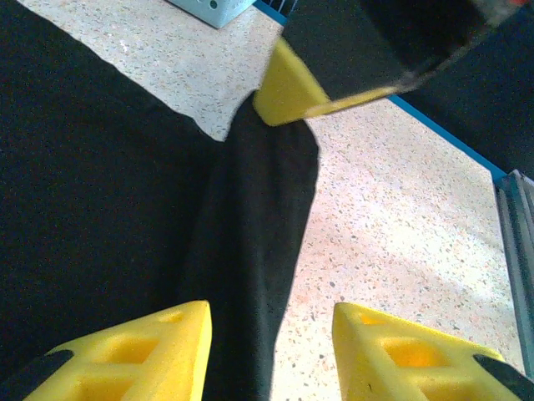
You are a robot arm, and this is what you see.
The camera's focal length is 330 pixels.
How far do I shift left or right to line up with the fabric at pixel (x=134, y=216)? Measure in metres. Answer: left 0.074 metres
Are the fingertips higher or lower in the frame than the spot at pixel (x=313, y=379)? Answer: higher
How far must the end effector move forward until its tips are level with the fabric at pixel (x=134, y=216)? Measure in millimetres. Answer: 82 millimetres
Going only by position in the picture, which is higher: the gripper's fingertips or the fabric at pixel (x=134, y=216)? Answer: the fabric at pixel (x=134, y=216)
